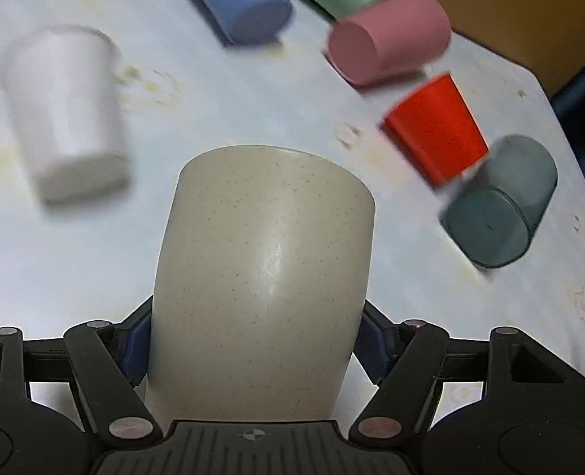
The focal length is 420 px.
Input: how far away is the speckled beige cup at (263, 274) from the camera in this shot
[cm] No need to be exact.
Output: approx. 10cm
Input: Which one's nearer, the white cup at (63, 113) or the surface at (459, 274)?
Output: the white cup at (63, 113)
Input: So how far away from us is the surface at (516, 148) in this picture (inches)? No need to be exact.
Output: approx. 11in
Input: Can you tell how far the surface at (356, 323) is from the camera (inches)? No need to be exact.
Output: approx. 5in
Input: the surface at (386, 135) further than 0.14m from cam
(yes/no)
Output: yes
